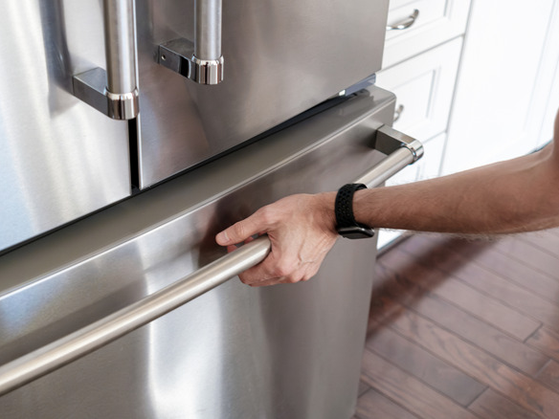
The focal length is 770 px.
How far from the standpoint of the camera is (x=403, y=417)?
1392 millimetres

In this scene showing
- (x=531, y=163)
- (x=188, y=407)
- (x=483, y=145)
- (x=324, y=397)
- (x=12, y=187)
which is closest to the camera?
(x=12, y=187)

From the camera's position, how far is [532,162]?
684mm

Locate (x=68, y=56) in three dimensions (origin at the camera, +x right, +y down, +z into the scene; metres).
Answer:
(-0.15, -0.11, 0.53)

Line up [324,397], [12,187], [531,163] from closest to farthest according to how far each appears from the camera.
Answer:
[12,187] → [531,163] → [324,397]

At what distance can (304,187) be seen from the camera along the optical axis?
81cm

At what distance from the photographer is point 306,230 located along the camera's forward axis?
763 mm

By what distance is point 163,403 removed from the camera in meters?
0.78

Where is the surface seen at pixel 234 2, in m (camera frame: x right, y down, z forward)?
(-0.04, -0.17, 0.63)

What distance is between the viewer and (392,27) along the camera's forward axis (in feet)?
4.06

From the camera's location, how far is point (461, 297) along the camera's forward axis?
1675 mm

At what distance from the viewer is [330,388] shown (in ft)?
3.62

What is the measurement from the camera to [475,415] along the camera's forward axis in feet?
4.58

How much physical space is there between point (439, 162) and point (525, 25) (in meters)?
0.35

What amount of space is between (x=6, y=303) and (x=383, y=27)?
492 mm

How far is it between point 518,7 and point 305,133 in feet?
3.23

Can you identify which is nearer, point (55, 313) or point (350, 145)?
point (55, 313)

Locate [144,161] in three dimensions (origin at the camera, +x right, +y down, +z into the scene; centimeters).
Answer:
(-11, -4, 63)

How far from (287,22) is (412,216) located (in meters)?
0.22

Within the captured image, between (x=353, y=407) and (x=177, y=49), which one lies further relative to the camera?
(x=353, y=407)

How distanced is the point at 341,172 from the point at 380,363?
2.42 feet

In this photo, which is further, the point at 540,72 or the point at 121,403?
the point at 540,72

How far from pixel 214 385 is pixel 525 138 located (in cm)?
135
